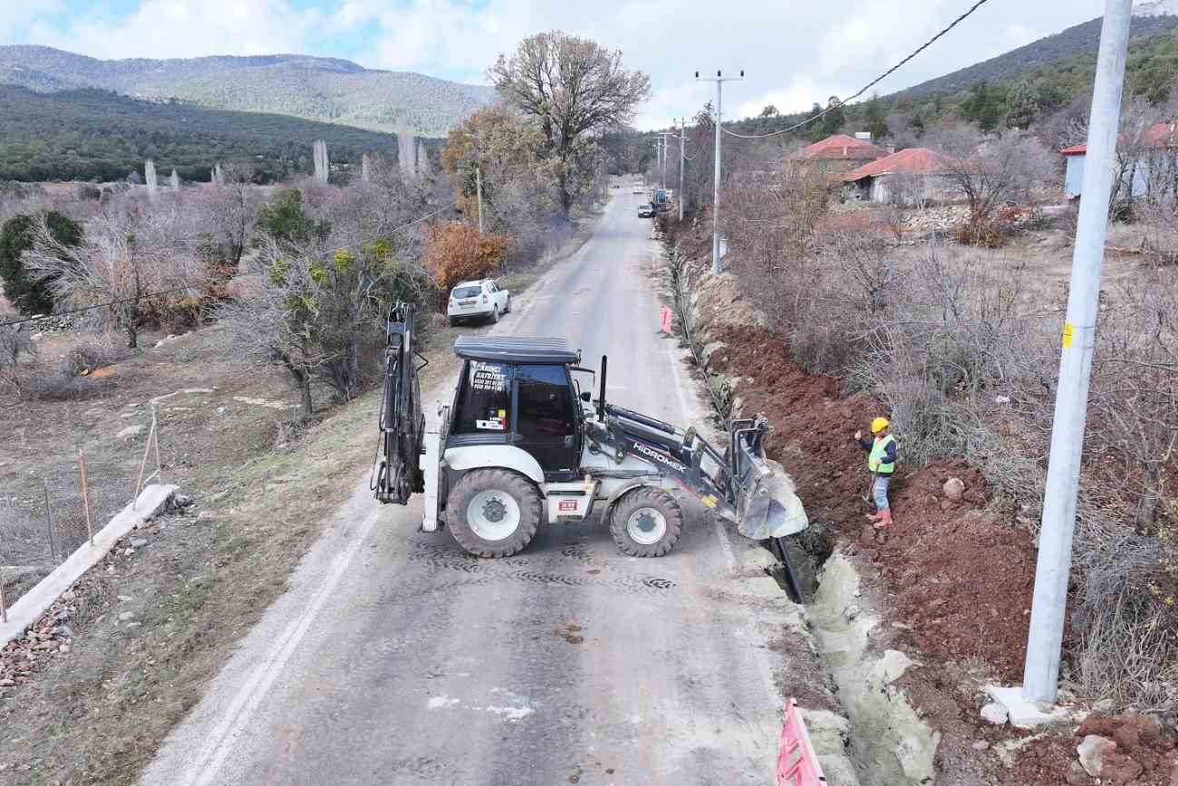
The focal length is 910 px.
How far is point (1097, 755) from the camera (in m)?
6.312
